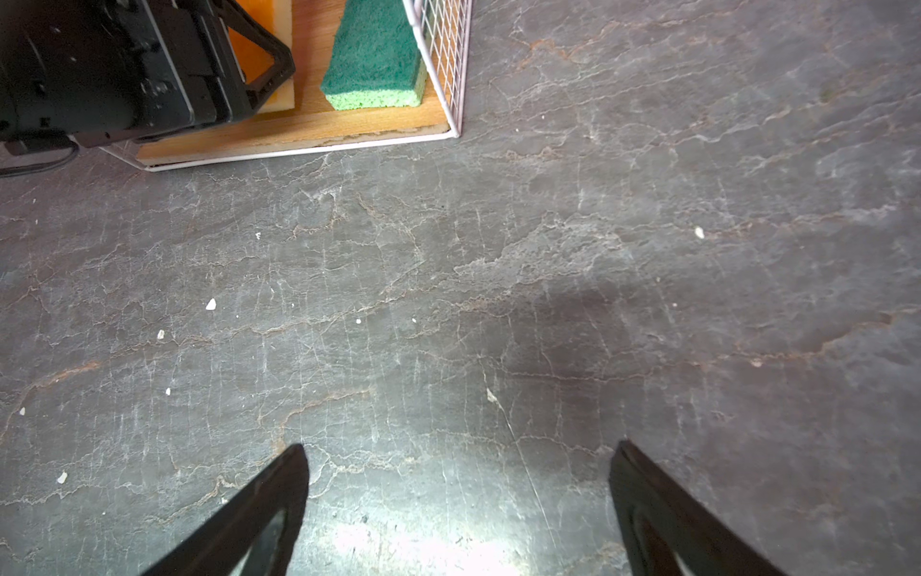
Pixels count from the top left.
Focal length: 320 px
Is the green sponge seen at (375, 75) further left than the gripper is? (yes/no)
yes
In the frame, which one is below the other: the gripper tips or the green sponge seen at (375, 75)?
the gripper tips
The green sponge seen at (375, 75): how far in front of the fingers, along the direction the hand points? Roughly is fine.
185 mm
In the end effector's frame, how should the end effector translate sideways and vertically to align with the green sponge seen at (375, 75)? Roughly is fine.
49 mm to the left and 104 mm up
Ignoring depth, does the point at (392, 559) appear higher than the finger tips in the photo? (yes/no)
no
